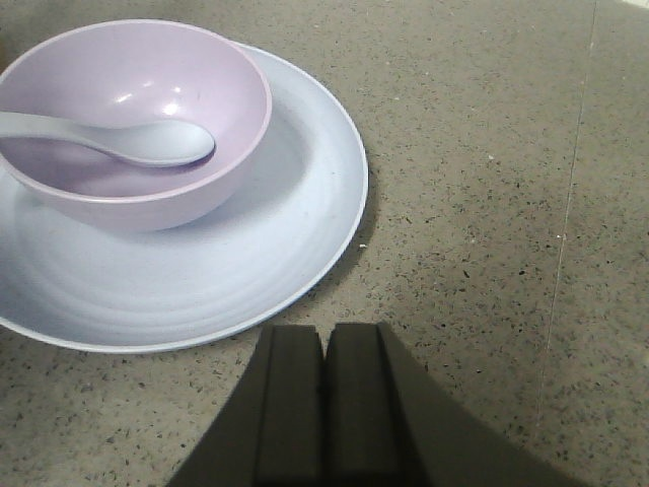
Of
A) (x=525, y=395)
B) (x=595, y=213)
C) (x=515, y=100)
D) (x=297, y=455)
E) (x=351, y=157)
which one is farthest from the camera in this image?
(x=515, y=100)

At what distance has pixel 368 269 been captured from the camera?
27.3 centimetres

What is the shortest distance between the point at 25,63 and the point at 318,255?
17.7 centimetres

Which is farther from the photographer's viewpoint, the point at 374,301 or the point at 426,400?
the point at 374,301

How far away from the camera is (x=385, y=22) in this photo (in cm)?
43.0

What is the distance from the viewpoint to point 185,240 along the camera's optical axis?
265 millimetres

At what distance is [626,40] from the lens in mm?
458

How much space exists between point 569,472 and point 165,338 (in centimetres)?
18.5

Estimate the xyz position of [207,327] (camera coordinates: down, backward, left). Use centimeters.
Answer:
(4.5, -22.5, 5.2)

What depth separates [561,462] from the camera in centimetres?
22.5

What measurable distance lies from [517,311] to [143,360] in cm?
18.9

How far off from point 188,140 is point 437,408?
0.807 feet

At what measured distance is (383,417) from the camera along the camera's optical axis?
84mm

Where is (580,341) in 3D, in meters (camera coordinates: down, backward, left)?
(0.059, -0.264, -0.132)

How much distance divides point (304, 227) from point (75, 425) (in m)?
0.139

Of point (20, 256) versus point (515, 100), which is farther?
point (515, 100)

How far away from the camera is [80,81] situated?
0.921 ft

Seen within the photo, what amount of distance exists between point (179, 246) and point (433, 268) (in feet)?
0.450

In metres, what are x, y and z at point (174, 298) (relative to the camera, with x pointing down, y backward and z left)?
(0.035, -0.244, 0.073)

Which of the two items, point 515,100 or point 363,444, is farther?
point 515,100

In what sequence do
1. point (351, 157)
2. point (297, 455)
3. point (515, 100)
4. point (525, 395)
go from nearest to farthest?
point (297, 455) < point (525, 395) < point (351, 157) < point (515, 100)

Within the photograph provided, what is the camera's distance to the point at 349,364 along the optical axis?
97mm

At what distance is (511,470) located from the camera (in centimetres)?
6.5
